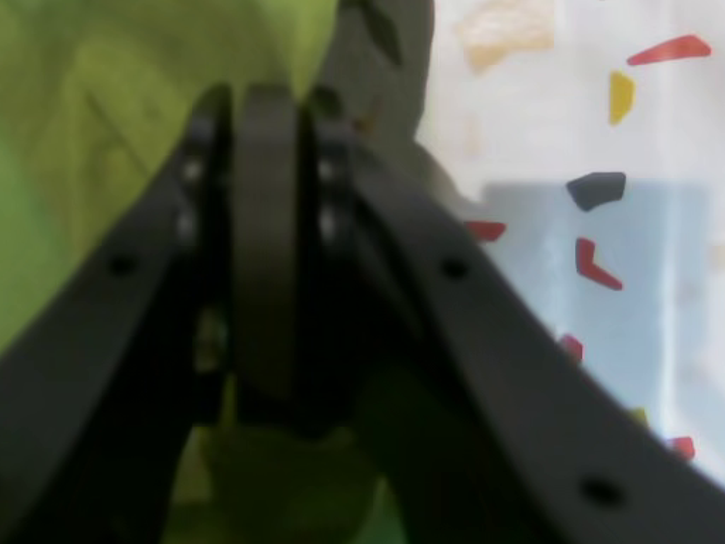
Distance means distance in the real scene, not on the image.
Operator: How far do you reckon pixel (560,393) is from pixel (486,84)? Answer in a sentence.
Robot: The estimated distance from pixel (486,84) to pixel (560,393) is 9.4 cm.
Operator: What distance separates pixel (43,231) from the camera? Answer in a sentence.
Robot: Looking through the camera, pixel (43,231) is about 17.7 cm away.
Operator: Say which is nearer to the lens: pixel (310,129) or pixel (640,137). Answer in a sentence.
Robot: Between pixel (310,129) and pixel (640,137), the lens is nearest to pixel (310,129).
